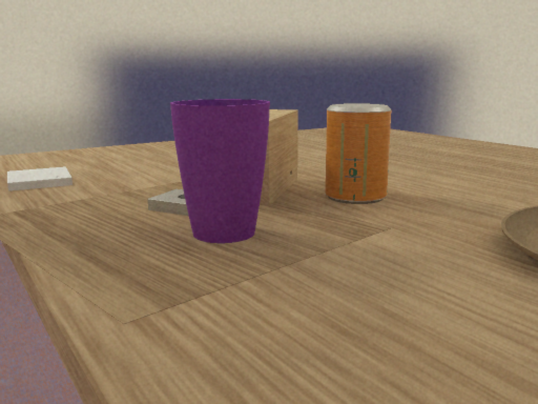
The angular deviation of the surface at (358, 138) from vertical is 0°.
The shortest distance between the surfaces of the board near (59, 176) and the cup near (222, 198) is 27.9 cm.
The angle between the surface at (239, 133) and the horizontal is 85°.
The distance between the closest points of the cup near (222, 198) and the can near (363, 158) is 12.5 cm.
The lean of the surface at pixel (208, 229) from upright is 10°.
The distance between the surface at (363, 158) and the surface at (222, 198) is 20.5 cm.
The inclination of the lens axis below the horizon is 14°.
